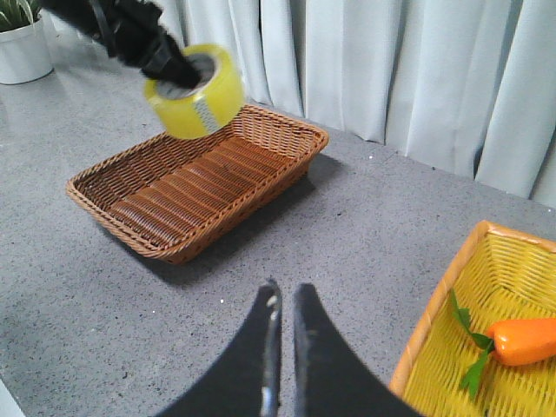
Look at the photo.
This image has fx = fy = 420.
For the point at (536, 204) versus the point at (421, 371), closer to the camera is the point at (421, 371).
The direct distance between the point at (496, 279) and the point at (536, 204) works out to 182 mm.
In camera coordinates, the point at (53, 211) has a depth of 658 mm.
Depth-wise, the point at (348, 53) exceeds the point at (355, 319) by 206 mm.
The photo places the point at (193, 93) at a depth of 477 mm.
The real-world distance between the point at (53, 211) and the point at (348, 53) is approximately 521 mm.
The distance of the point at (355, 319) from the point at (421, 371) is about 113 mm.
